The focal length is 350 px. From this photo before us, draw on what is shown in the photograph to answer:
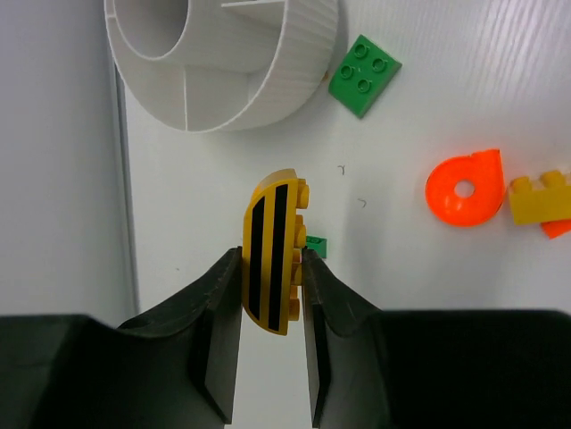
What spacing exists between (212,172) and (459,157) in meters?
0.230

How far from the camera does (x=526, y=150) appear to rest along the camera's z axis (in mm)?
219

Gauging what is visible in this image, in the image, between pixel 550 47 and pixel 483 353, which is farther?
pixel 550 47

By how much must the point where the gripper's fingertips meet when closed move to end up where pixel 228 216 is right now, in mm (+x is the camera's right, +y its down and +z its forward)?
(-55, -17, 214)

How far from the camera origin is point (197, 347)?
0.068 meters

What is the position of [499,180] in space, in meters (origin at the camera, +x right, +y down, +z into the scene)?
(0.133, -0.022, 0.220)

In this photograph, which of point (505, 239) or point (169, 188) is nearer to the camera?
point (505, 239)

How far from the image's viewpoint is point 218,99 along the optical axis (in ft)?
0.833

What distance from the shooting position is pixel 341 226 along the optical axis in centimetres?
30.0

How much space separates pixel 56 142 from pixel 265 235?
1.242 feet

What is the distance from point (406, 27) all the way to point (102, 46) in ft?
1.182

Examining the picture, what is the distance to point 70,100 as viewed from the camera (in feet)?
1.313

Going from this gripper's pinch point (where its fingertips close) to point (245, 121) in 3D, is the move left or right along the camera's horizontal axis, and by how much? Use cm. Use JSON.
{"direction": "left", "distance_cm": 2.1}

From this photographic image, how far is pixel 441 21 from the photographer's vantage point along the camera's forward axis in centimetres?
22.5

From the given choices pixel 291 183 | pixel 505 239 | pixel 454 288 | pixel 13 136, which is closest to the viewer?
pixel 291 183

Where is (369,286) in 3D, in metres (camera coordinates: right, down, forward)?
(0.070, 0.061, 0.301)

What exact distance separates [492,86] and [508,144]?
38 mm

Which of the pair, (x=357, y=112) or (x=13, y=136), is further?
(x=13, y=136)

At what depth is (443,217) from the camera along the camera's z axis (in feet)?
0.786

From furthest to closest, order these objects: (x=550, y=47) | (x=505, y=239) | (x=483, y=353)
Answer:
1. (x=505, y=239)
2. (x=550, y=47)
3. (x=483, y=353)

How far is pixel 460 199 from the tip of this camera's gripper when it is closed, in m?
0.155

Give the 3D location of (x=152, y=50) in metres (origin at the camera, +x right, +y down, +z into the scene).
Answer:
(-0.085, -0.102, 0.215)

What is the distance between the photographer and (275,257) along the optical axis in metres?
0.135

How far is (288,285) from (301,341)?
0.245 m

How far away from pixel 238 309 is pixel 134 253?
40.8 cm

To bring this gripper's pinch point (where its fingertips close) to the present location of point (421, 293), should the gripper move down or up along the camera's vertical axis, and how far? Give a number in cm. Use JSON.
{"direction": "down", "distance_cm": 4.4}

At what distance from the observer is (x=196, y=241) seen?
0.398m
